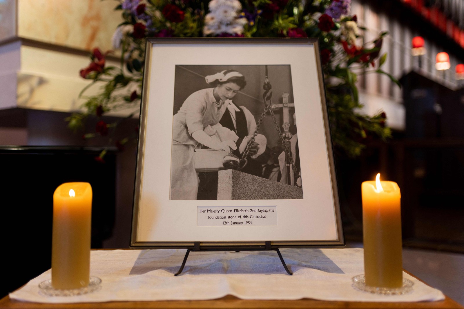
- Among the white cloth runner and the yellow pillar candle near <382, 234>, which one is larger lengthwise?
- the white cloth runner
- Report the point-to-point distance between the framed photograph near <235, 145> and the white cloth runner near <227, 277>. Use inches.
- 10.7 inches
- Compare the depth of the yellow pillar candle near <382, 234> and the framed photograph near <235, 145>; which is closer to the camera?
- the yellow pillar candle
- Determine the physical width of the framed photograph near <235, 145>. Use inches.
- 16.1 inches
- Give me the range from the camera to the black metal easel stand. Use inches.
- 36.6 inches
